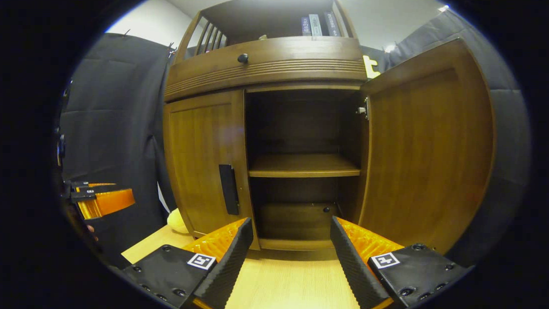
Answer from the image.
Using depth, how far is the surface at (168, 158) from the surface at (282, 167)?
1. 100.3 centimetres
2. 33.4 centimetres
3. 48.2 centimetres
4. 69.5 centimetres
2. 33.4 centimetres
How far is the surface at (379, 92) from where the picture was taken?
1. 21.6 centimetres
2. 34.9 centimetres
1. 21.6 centimetres
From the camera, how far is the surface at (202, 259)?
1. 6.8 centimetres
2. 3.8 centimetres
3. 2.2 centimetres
1. 6.8 centimetres
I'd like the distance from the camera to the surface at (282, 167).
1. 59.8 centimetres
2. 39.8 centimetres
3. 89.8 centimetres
2. 39.8 centimetres
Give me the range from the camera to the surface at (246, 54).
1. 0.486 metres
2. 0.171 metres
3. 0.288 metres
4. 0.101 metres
3. 0.288 metres
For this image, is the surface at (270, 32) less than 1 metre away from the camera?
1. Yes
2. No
1. Yes
